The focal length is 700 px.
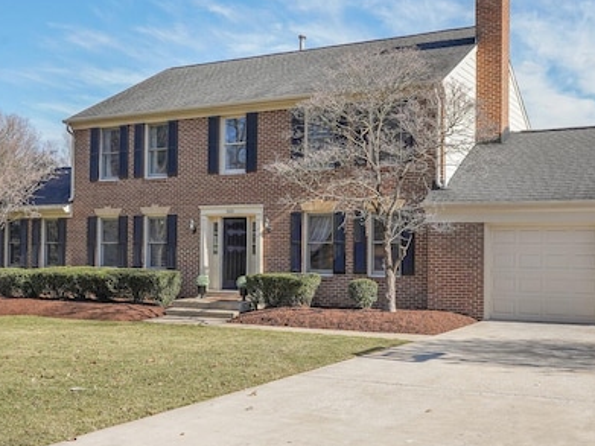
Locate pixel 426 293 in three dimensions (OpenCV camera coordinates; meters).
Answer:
(3.01, 1.63, 16.16)

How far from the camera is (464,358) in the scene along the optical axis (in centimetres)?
1028

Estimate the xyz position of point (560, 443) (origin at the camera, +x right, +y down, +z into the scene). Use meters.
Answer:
(2.19, 1.84, 5.65)

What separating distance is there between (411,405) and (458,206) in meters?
9.02

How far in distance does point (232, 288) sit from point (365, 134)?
6.13 meters

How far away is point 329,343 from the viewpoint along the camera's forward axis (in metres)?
12.1

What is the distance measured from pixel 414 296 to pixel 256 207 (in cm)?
498

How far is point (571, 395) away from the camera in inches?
298

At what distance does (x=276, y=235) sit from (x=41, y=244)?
29.1 ft

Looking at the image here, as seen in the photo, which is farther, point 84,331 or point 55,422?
point 84,331

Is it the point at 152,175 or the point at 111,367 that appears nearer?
the point at 111,367

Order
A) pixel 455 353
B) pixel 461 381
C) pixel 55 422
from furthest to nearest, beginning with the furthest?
pixel 455 353 > pixel 461 381 > pixel 55 422

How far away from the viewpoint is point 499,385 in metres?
8.17

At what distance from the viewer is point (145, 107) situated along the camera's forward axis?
21.2 m

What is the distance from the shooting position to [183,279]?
19.8 m

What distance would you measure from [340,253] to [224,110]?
5232 mm

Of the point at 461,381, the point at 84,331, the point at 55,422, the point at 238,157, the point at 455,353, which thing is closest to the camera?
the point at 55,422

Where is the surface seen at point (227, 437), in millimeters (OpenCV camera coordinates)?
(-594, 1836, 6058)

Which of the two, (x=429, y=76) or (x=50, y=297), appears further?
(x=50, y=297)

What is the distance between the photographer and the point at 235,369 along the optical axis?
9542 mm

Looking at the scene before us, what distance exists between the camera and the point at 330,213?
58.0 ft

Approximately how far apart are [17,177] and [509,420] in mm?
18608

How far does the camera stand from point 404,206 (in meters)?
15.6
